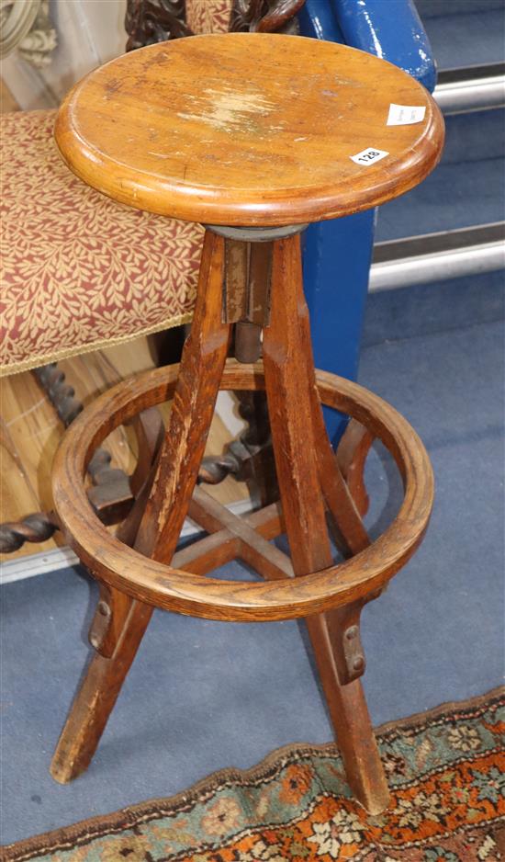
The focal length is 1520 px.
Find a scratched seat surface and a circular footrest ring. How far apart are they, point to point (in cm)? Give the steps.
Scratched seat surface: at (249, 130), depth ≈ 142.3 cm
Circular footrest ring: at (234, 592), depth ≈ 154.1 cm
Offset across the image ≈ 44.5 cm
Depth offset = 154.1 - 142.3 = 11.8 cm
Total distance = sqrt(offset across the image^2 + depth offset^2) = sqrt(44.5^2 + 11.8^2) = 46.0 cm
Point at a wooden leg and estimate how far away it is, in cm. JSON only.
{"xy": [309, 508], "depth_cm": 164.3}
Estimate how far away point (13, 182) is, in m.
1.856
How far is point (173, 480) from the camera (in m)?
1.622
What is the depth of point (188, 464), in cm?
161.3
